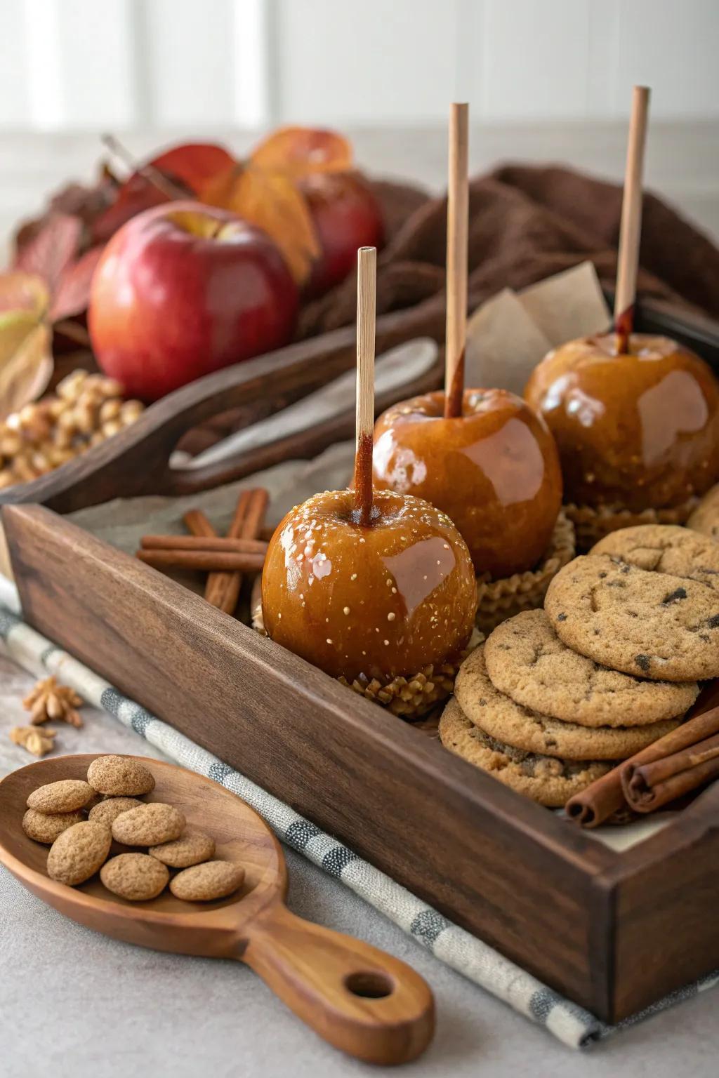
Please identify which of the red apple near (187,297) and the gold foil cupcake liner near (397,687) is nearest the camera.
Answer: The gold foil cupcake liner
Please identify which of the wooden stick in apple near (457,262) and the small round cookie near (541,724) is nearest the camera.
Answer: The small round cookie
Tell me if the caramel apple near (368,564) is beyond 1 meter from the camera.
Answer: No
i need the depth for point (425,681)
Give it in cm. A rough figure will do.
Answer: 61 centimeters
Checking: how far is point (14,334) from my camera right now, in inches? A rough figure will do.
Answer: 36 inches
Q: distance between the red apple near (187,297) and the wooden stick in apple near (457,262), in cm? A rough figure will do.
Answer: 22 centimeters
